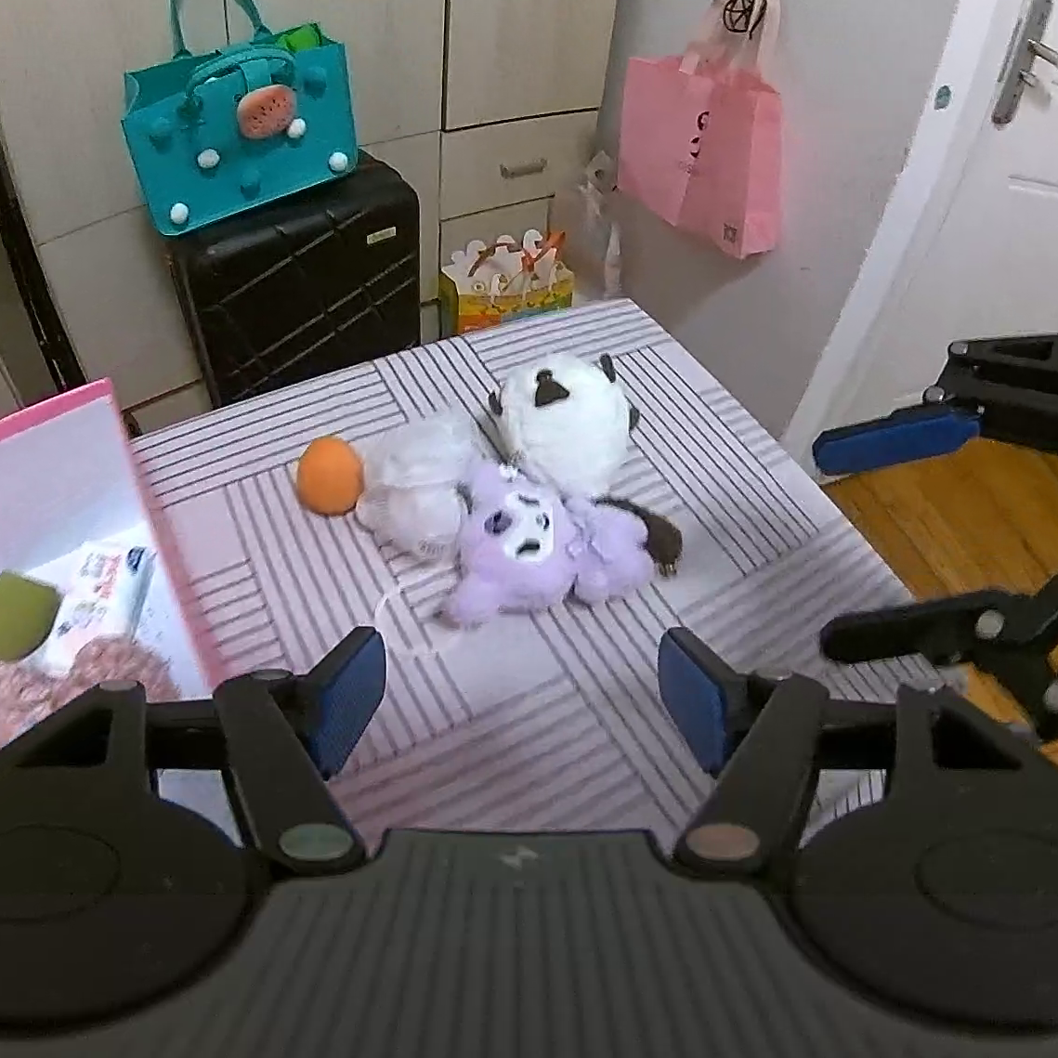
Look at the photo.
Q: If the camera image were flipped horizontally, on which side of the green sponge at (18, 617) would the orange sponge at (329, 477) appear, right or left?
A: Left
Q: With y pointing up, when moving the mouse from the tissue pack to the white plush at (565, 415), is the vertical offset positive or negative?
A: Positive
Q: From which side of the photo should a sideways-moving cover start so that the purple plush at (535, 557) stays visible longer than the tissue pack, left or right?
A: Left
